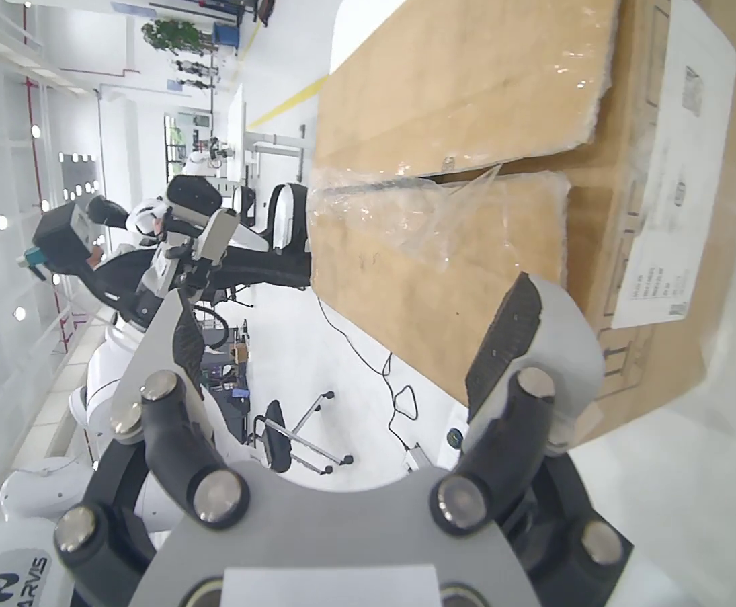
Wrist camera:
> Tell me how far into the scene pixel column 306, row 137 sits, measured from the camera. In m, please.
2.592 metres, roughly.
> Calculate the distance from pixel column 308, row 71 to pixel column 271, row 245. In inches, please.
Roughly 58.1 inches in a straight line.
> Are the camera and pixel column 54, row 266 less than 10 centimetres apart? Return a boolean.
False
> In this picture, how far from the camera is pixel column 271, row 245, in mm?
2327 millimetres from the camera.
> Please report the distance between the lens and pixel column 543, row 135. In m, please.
Estimated at 0.118 metres.
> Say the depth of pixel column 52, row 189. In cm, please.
Estimated at 508.2 centimetres.
